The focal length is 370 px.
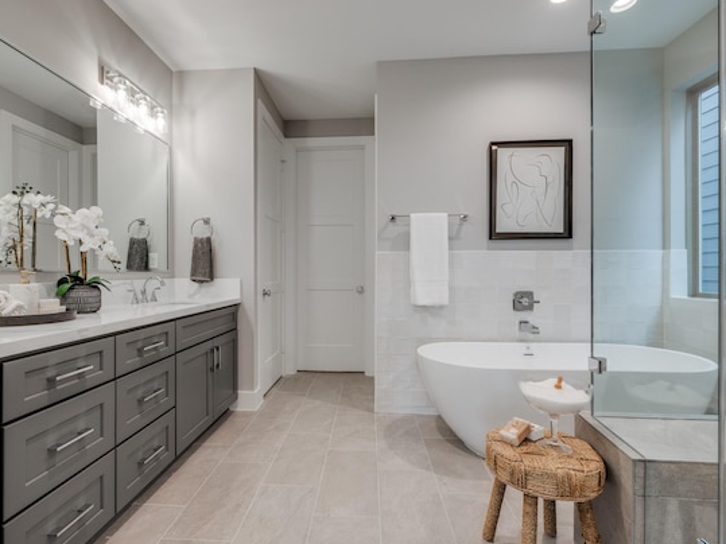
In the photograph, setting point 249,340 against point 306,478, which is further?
point 249,340

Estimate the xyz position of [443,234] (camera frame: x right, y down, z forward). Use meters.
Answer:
(0.57, -0.26, 2.71)

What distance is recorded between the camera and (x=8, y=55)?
147cm

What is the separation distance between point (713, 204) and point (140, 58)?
3110 mm

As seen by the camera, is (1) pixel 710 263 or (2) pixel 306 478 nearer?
(1) pixel 710 263

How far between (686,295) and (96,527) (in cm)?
233

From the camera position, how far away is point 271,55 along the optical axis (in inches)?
104

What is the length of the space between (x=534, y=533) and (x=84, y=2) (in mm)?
3131

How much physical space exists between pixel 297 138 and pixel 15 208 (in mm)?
2709

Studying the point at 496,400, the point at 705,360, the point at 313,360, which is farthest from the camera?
the point at 313,360

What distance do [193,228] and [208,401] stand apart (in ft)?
4.26

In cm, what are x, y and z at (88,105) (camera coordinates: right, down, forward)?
(-150, -90, 192)

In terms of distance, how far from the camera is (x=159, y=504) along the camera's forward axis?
5.13ft

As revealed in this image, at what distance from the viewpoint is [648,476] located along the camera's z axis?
110 centimetres

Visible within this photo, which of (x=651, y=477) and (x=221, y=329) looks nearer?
(x=651, y=477)

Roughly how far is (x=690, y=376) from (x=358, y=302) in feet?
8.94

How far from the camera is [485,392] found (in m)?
1.98

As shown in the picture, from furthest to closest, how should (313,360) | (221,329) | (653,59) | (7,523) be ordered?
1. (313,360)
2. (221,329)
3. (653,59)
4. (7,523)

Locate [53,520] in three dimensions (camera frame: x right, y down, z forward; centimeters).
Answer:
(-96, 77, 106)

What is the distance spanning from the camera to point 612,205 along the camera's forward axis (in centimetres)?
165

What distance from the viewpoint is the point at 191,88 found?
108 inches

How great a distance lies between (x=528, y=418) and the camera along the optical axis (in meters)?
2.00

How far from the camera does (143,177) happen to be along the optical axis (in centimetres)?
239
